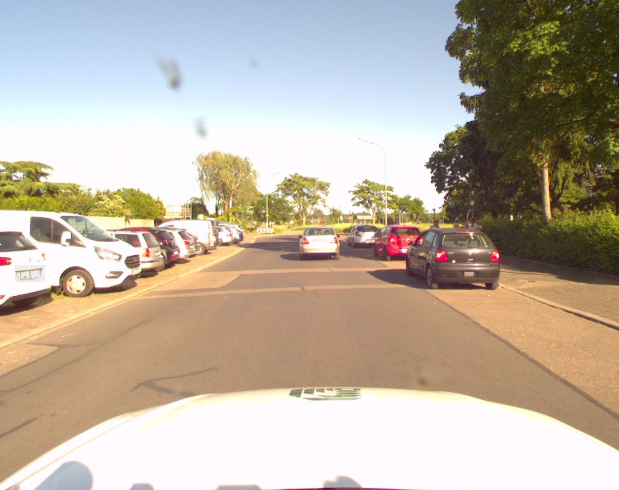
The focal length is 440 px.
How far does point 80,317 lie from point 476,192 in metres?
46.0

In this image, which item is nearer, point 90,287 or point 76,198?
point 90,287

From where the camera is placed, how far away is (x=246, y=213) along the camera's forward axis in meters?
74.7

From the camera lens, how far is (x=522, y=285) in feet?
35.7

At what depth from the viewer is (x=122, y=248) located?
1102 centimetres

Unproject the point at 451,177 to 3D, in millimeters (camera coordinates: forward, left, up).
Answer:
(52447, -17287, 8111)

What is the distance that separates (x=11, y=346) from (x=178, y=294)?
4.52 meters

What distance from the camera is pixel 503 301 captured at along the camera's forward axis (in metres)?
8.85

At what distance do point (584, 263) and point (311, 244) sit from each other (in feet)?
30.7

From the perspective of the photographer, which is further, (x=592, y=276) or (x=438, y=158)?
(x=438, y=158)

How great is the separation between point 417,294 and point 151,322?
554 centimetres

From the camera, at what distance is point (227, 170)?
62428 mm

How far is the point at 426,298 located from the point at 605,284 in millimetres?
4653

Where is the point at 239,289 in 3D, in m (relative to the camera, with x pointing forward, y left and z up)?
(10.98, 1.74, -1.08)

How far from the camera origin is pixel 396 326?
265 inches

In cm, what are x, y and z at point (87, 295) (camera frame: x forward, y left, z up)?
(1021, 509, -114)

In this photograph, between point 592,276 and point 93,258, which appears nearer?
point 93,258

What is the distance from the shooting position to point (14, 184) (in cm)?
2853

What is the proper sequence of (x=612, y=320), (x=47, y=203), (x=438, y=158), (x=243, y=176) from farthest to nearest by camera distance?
(x=243, y=176) > (x=438, y=158) > (x=47, y=203) > (x=612, y=320)

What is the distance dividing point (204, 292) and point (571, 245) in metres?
10.7

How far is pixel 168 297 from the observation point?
1025 centimetres

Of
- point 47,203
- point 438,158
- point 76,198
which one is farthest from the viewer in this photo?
point 438,158

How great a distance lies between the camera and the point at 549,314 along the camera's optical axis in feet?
25.0
